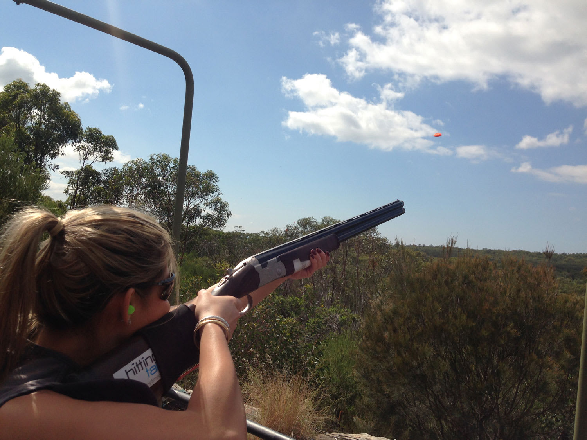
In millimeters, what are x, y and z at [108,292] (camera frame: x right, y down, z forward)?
(-651, 257, 1348)

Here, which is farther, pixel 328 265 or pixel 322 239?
pixel 328 265

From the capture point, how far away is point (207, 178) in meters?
13.3

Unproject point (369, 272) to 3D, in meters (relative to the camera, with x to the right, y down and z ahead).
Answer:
(2.24, 1.53, 11.24)

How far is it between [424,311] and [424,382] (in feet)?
3.01

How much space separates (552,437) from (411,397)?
171 centimetres

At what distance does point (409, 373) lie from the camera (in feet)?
16.7

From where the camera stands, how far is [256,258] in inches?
103

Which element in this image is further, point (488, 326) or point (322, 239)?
point (488, 326)

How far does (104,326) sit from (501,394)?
519 cm

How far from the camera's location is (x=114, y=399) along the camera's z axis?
115cm

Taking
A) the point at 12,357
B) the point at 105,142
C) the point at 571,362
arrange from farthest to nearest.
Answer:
the point at 105,142 > the point at 571,362 > the point at 12,357

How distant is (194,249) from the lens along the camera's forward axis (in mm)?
15023

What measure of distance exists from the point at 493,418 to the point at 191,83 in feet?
17.7

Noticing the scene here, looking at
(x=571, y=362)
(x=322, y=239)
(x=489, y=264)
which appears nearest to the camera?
(x=322, y=239)

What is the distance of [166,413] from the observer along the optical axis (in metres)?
1.12

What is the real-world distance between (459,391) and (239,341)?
11.1 ft

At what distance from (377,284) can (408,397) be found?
16.6ft

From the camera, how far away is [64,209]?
1853cm

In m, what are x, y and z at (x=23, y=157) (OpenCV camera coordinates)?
(-5.58, -1.29, 7.90)

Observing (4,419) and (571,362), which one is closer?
(4,419)

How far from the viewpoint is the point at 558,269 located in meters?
5.76

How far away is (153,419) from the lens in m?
1.09
